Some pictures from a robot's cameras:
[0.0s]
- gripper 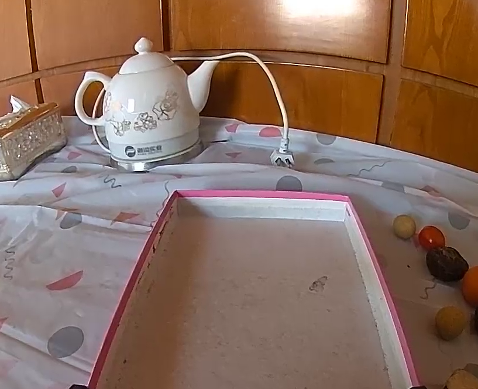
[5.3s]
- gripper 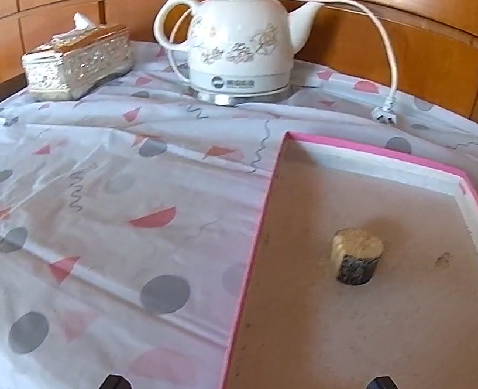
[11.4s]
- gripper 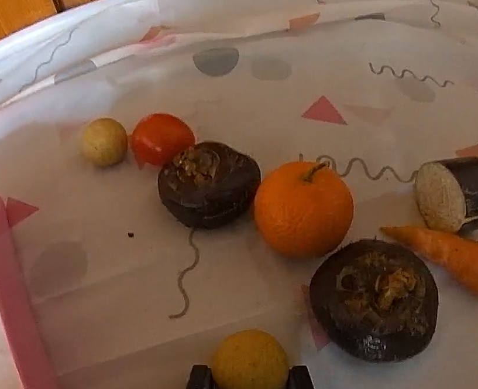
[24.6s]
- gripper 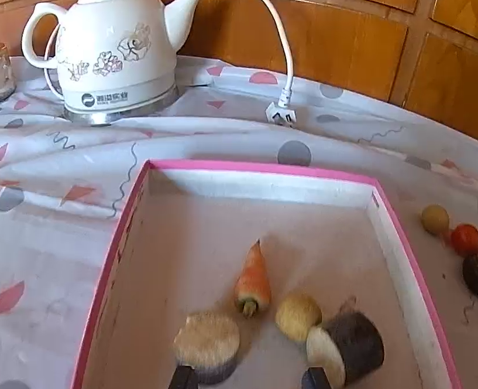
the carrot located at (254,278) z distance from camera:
19.9 centimeters
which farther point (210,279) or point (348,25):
point (348,25)
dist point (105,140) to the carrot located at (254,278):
22.8 centimeters
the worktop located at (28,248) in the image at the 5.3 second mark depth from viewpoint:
24.5 centimeters
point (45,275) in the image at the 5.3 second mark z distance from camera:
22.3 centimeters
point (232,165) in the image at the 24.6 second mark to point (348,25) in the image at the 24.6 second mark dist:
28.5 centimeters
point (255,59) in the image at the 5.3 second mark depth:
44.4 centimeters
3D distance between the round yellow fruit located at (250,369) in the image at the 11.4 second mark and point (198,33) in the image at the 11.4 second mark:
21.5 centimeters
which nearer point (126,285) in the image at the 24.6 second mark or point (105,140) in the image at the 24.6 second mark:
point (126,285) in the image at the 24.6 second mark
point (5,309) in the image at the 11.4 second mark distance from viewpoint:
10.3 centimeters
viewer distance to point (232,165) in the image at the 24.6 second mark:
27.8 centimeters
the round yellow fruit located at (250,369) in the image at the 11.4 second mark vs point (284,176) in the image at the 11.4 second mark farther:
point (284,176) in the image at the 11.4 second mark
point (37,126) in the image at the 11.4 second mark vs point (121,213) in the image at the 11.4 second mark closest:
point (121,213) in the image at the 11.4 second mark
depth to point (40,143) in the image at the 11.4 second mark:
20.3 centimeters
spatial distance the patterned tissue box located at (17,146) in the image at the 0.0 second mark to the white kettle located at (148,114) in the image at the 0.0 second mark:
27.4 centimeters
